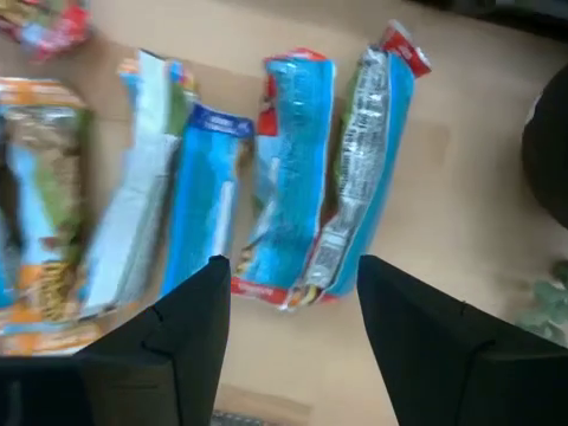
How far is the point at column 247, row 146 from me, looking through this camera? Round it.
It's about 7 inches away.
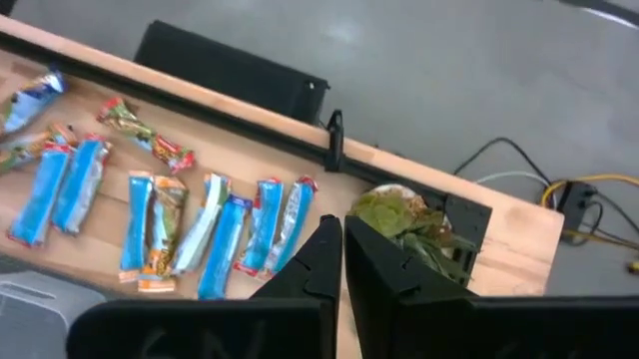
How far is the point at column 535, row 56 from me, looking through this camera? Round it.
It's about 53 inches away.
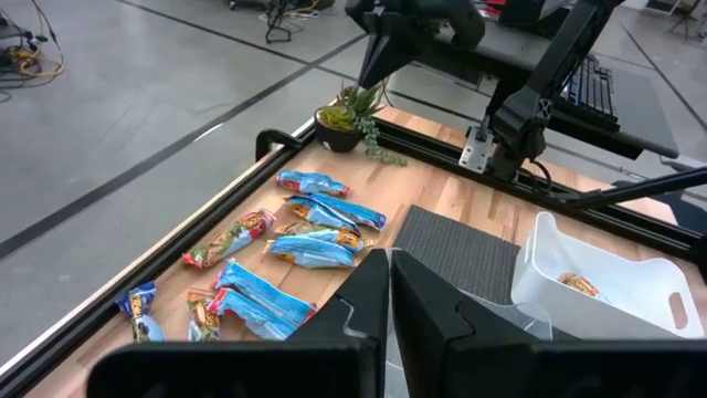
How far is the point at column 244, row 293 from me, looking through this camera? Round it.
It's about 16 inches away.
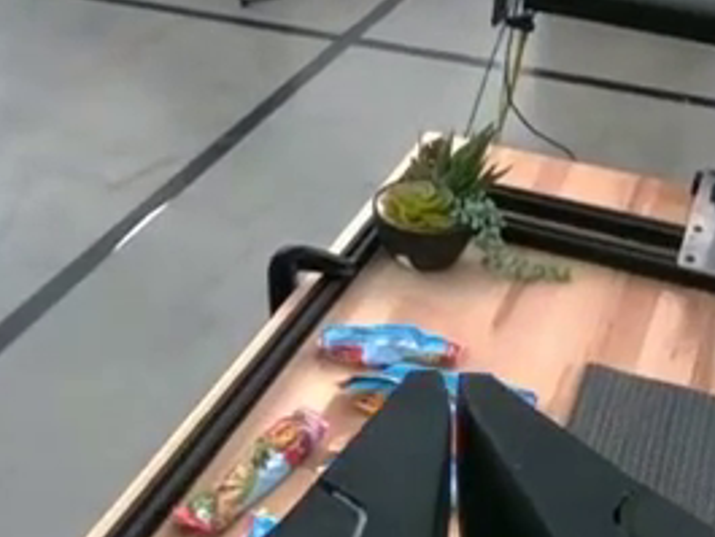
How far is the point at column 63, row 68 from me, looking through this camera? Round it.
It's about 126 inches away.
